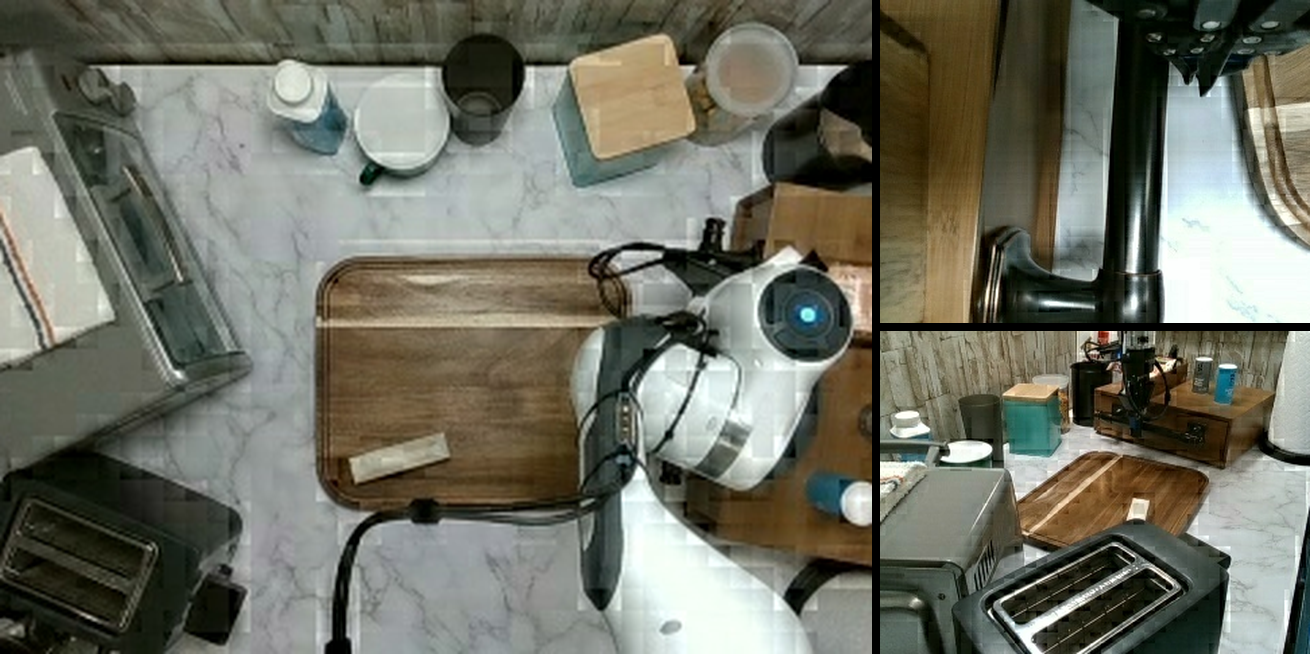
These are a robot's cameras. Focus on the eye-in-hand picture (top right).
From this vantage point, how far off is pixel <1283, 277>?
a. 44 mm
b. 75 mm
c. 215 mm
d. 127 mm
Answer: c
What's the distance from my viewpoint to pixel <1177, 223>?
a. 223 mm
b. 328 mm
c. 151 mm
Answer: a
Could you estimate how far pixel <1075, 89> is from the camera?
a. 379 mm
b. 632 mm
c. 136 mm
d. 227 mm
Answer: d
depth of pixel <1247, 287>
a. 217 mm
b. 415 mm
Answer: a
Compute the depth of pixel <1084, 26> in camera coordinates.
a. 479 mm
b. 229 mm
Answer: b
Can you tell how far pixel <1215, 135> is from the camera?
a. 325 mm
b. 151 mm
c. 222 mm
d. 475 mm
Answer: c
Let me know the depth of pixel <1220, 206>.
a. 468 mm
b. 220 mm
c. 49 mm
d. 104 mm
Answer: b
